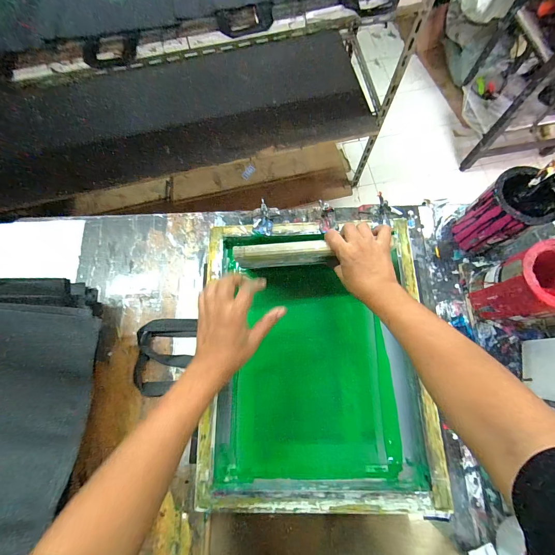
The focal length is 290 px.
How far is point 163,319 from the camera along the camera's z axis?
59.2cm

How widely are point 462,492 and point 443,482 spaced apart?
0.236ft

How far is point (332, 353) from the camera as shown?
55.9cm

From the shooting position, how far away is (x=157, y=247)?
0.649 meters

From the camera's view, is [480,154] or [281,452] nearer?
[281,452]

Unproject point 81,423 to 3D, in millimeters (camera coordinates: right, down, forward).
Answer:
(-324, 242, 480)

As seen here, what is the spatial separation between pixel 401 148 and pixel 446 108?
291mm

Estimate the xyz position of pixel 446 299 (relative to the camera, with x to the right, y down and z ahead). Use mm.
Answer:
(334, 44, 576)

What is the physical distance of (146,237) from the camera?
0.660m

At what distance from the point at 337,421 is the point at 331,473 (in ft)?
0.279

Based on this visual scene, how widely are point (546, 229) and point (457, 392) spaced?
50.9cm

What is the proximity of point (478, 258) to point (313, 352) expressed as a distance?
383mm

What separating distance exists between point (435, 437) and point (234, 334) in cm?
37.5

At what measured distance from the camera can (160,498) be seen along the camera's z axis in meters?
0.310

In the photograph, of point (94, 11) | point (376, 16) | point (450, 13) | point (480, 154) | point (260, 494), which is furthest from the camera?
point (450, 13)

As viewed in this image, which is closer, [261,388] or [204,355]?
[204,355]

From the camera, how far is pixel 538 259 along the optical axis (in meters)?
0.433

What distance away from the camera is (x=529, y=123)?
138.8cm

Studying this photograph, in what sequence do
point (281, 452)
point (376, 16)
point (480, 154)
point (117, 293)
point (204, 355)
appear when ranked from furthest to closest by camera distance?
point (480, 154)
point (376, 16)
point (117, 293)
point (281, 452)
point (204, 355)

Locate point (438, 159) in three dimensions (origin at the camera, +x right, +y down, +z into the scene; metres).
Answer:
(0.934, -0.685, 1.682)

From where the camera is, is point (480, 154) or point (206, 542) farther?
point (480, 154)

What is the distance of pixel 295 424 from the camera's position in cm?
53.4

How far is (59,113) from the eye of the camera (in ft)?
2.570
